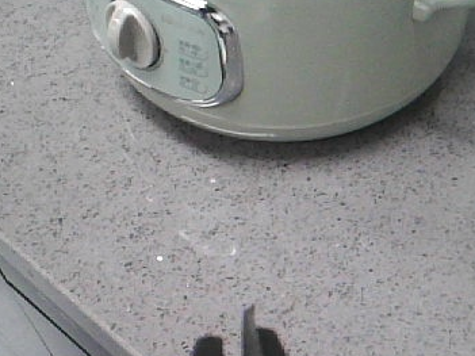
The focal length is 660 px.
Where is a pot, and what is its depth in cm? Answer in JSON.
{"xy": [261, 49], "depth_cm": 34.2}
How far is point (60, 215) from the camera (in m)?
0.40
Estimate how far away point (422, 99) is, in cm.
44.9
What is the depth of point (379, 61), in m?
0.36
